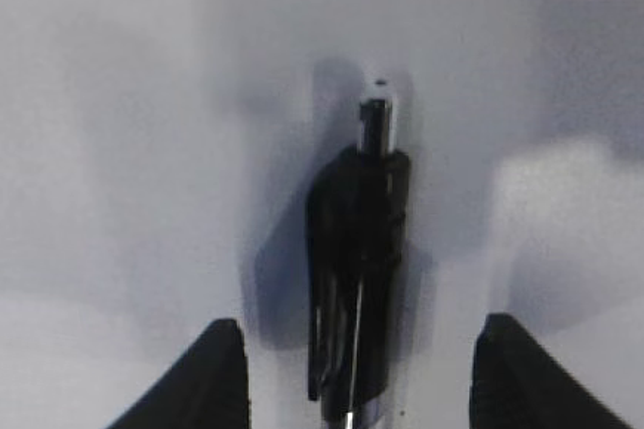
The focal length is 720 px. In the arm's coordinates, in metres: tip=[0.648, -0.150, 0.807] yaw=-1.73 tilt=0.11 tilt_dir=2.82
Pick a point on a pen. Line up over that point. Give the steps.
Pen: pixel (356, 203)
Spot straight below the gripper: (356, 338)
Gap right in the image ≈ -0.001 m
Gap up in the image ≈ 0.026 m
Image right, in the arm's axes = (cos(yaw), sin(yaw)) = (cos(-1.73), sin(-1.73)) = (-0.159, -0.987)
Image up, in the arm's axes = (-sin(yaw), cos(yaw)) = (0.987, -0.159)
Move = gap right * image right + gap up * image up = -0.001 * (-0.159, -0.987) + 0.026 * (0.987, -0.159) = (0.026, -0.003) m
New position = tip + move = (0.648, -0.150) + (0.026, -0.003) = (0.674, -0.153) m
Distance to move = sqrt(0.026^2 + (-0.003)^2) = 0.026 m
Already lined up (within 0.02 m)? 0.026 >= 0.02, so no
